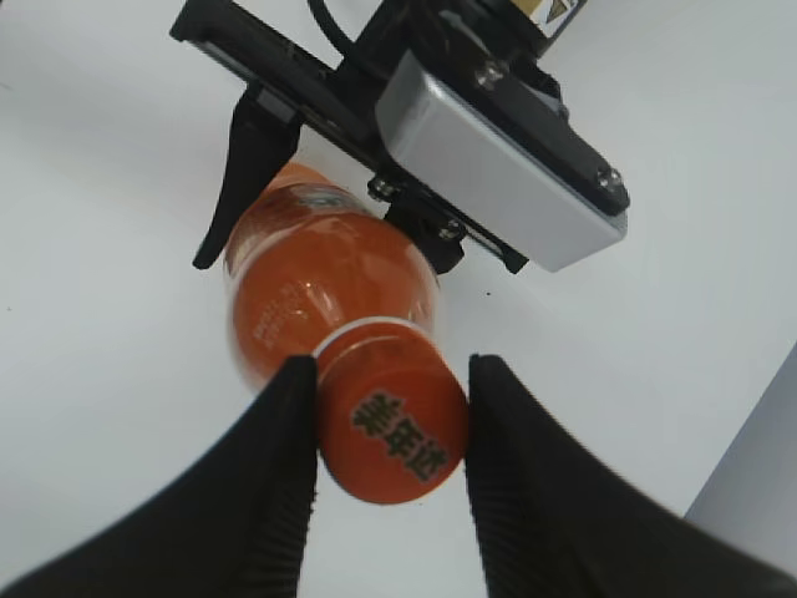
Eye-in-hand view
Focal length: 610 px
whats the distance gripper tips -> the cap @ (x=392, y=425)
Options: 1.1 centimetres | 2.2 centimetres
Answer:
1.1 centimetres
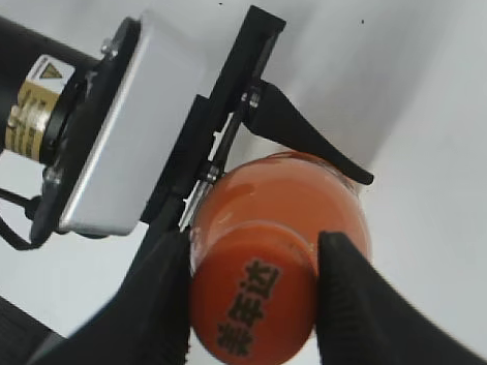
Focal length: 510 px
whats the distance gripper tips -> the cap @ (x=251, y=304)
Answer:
1.2 centimetres
